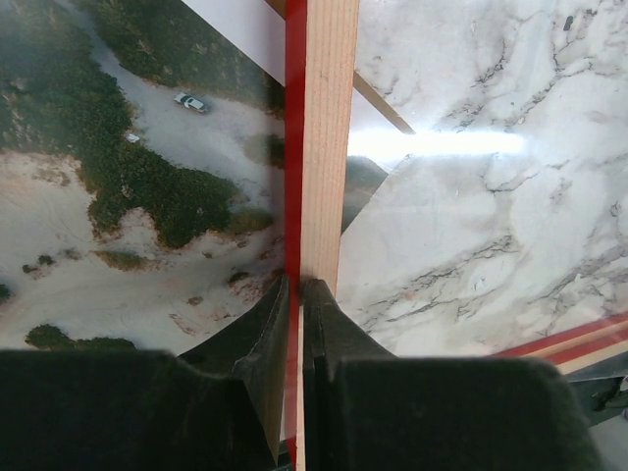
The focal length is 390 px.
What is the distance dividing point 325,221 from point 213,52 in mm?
66

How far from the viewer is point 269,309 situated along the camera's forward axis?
10.7 cm

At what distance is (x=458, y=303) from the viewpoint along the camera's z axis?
0.748ft

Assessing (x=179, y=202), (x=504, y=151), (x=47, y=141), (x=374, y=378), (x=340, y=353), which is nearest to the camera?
(x=374, y=378)

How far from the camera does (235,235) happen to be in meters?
0.148

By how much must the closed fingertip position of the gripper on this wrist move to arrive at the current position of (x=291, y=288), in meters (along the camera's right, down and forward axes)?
(-0.004, 0.001, 0.009)

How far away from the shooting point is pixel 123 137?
4.67 inches

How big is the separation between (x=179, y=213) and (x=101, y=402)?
4.41 inches

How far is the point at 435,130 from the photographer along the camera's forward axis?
166 millimetres

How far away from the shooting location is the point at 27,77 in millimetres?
104

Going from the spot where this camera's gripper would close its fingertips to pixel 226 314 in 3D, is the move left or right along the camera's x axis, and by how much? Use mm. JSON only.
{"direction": "left", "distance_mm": 32}

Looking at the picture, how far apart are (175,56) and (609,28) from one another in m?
0.192

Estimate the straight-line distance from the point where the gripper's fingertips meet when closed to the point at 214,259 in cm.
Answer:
3.5

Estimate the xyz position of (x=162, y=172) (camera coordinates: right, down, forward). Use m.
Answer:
(-0.051, -0.023, 0.128)

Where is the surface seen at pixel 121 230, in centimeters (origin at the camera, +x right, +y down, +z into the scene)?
(-6.7, -0.4, 13.2)

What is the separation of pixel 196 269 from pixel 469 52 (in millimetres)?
139

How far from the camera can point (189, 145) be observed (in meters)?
0.127

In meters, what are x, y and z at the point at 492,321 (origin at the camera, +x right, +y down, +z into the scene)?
(0.115, 0.053, 0.250)

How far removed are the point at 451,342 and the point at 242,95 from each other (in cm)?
19.8

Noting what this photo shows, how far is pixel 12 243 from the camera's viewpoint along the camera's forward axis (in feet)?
0.399

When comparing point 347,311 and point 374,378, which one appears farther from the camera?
point 347,311

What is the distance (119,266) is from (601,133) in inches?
9.62

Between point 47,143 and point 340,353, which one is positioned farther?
point 47,143

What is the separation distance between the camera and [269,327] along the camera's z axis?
0.307 feet

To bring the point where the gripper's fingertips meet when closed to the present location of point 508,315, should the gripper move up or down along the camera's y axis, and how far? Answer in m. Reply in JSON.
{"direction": "down", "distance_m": 0.031}

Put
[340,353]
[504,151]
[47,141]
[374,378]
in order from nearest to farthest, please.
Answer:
1. [374,378]
2. [340,353]
3. [47,141]
4. [504,151]
